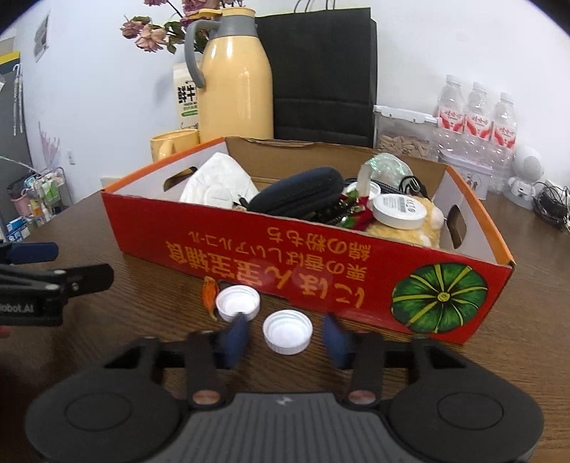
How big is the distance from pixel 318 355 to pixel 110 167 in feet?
4.137

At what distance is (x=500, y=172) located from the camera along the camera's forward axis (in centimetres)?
39.5

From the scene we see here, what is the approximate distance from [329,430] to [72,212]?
49.6 cm

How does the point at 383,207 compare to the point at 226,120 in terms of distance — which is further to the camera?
the point at 226,120

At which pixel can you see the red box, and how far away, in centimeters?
(320, 259), 14.9 centimeters

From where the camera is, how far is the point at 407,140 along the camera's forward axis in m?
0.393

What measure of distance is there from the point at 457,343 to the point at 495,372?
39 millimetres

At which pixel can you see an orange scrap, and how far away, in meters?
(209,293), 0.182 meters

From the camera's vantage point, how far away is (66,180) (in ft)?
4.083

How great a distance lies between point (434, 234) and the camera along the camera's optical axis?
18.8cm

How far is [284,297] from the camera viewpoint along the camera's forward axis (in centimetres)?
18.0

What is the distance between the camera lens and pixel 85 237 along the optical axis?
0.898ft

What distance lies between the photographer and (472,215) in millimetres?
178

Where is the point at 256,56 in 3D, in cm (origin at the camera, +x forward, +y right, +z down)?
(34.6, -4.9, -33.4)

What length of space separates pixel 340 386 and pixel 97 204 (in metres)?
0.452

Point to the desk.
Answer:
[106, 356]

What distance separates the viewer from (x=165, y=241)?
0.637ft

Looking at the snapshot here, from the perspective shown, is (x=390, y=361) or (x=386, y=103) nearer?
(x=390, y=361)

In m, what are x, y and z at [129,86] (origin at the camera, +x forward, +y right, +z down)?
(0.704, -0.582, -0.636)

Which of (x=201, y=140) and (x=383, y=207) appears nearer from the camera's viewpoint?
(x=383, y=207)
